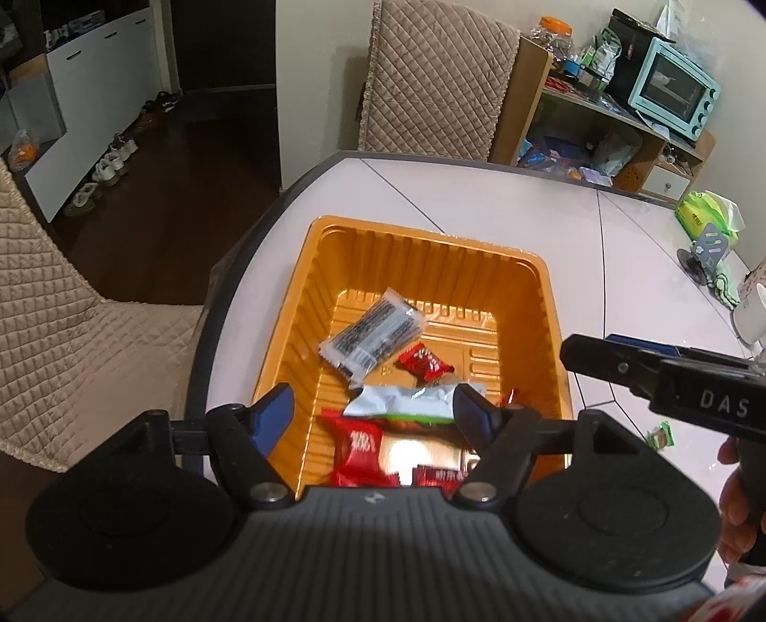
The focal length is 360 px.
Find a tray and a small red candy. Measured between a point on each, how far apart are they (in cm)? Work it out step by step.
Tray: pixel (431, 249), depth ≈ 30.5 cm
Small red candy: pixel (424, 363), depth ≈ 28.3 cm
Gap in the image plane ≈ 9.5 cm
Depth gap = 30.5 - 28.3 = 2.2 cm
Distance = √(gap in the image plane² + depth gap²) = √(9.5² + 2.2²) = 9.8 cm
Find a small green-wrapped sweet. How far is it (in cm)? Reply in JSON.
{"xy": [660, 434], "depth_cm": 25.9}
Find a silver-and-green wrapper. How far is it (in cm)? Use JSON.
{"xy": [407, 399], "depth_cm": 25.3}
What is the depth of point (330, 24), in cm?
91.2
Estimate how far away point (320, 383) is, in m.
0.283
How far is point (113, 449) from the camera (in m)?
0.064
